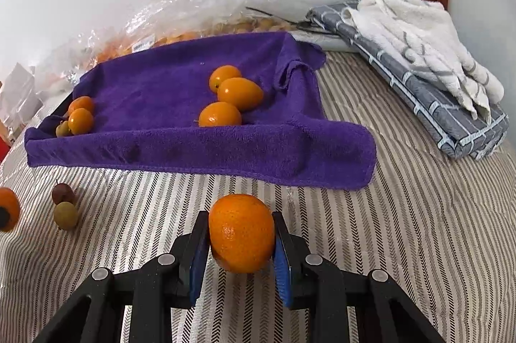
With a depth crop keeping only points farther than some threshold, which of the red fruit at x=63, y=192 or the small kumquat at x=241, y=233 could be kept while the other is removed? Format: JSON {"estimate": "the red fruit"}
From the camera's view, which side of the red fruit at x=63, y=192 should I push, right or left, to slide it away from the striped bedcover at x=398, y=240? Format: JSON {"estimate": "right"}
If this photo were flipped left-to-right, would the red fruit at x=63, y=192 be to the left or right of the small kumquat at x=241, y=233? Format: JSON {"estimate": "right"}
Looking at this photo, which side of the small kumquat at x=241, y=233 holds the striped bedcover at x=398, y=240, left or right? Format: JSON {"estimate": "right"}
